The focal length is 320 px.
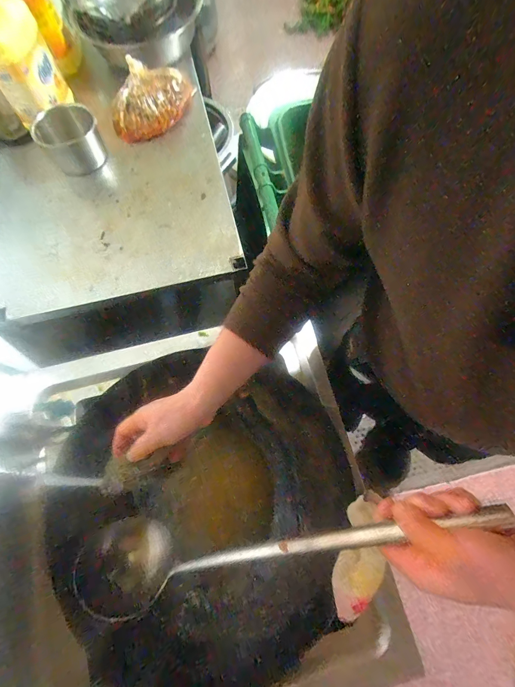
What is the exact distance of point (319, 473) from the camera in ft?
1.864

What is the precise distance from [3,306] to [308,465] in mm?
644

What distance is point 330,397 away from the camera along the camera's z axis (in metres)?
0.595

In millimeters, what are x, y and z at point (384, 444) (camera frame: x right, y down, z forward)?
(220, 174, 549)

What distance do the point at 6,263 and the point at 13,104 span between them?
1.132 ft

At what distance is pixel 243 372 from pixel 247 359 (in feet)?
0.065

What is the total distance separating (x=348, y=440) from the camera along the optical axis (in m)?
0.569

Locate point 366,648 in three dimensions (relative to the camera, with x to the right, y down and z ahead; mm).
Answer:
(167, 470, 491)

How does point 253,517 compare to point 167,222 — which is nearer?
point 253,517

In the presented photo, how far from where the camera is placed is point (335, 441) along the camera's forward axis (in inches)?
22.75

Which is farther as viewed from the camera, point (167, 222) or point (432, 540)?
point (167, 222)

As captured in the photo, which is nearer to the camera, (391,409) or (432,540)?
(432,540)

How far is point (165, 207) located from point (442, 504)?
2.263 ft

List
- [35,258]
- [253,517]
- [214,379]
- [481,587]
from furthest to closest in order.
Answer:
[35,258] > [253,517] > [214,379] > [481,587]

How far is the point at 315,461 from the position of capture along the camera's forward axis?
57.8 cm

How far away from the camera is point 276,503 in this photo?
0.558m

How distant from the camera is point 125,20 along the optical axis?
75.5 cm

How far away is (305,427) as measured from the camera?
0.597 metres

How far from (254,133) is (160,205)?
0.883 ft

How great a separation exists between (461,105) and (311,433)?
0.557 m

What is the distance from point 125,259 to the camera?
663 millimetres

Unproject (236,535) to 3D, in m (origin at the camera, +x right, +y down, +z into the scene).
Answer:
(-0.036, 0.322, 0.533)

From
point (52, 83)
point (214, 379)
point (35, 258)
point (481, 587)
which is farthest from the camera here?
point (52, 83)
